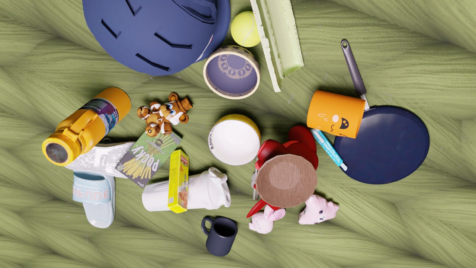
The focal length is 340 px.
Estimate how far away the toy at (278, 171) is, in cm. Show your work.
Opposite edges: (307, 128), (247, 217)
True size ≈ 23.6 cm
Apparent size = √((307 - 247)² + (217 - 128)²) = 107 px
Distance = focal length × true size / apparent size = 340 × 23.6 / 107 = 75.0 cm
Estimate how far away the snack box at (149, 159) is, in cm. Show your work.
Opposite edges: (174, 131), (132, 181)
True size ≈ 15.3 cm
Apparent size = √((174 - 132)² + (181 - 131)²) = 65 px
Distance = focal length × true size / apparent size = 340 × 15.3 / 65 = 80.0 cm
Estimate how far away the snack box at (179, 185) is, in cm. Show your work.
Opposite edges: (179, 149), (177, 213)
True size ≈ 15.0 cm
Apparent size = √((179 - 177)² + (213 - 149)²) = 64 px
Distance = focal length × true size / apparent size = 340 × 15.0 / 64 = 79.7 cm
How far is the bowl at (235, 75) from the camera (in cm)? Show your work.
Opposite edges: (203, 72), (259, 72)
True size ≈ 11.4 cm
Apparent size = 259 - 203 = 56 px
Distance = focal length × true size / apparent size = 340 × 11.4 / 56 = 69.2 cm
